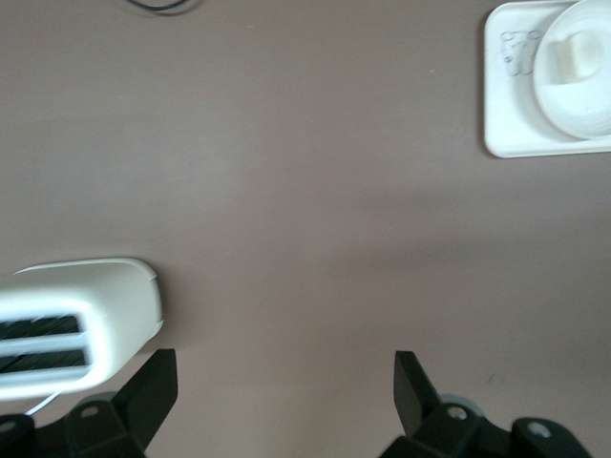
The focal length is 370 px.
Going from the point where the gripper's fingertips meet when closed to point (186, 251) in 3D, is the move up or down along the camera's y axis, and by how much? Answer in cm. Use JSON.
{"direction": "up", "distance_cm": 3.4}

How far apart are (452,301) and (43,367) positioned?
23.03 inches

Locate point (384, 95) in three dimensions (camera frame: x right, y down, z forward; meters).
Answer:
(0.114, -0.207, 0.555)

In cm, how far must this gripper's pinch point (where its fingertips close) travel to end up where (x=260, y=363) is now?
47.4

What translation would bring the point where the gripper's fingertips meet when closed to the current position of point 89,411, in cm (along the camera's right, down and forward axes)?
(-5.3, -1.1, -5.8)

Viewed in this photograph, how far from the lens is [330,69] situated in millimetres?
547

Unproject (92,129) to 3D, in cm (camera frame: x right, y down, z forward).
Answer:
(-32.2, -15.5, 54.6)

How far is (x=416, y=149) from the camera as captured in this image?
568mm

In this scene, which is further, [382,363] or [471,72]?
[382,363]

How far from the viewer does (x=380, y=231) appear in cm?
58.4

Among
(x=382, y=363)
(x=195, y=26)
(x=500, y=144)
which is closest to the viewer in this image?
(x=195, y=26)

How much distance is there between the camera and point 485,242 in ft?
1.95

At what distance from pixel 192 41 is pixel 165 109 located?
105 millimetres

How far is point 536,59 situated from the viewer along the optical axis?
54.9 centimetres

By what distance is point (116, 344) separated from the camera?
1.467ft

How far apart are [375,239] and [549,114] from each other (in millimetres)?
328

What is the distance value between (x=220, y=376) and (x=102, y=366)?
0.21 metres

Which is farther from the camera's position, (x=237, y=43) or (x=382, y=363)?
(x=382, y=363)

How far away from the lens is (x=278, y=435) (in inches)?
24.70

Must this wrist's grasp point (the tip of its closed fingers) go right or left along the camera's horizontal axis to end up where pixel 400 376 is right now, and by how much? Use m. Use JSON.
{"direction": "right", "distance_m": 0.045}

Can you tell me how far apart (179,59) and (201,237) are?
0.26 m

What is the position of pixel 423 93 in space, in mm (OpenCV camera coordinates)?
(174, -210, 556)

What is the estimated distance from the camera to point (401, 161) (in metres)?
0.57

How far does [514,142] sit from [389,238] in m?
0.24

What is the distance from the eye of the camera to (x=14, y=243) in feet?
1.85

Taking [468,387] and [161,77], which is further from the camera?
[468,387]

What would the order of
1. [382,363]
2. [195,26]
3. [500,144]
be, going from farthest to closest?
[382,363], [500,144], [195,26]
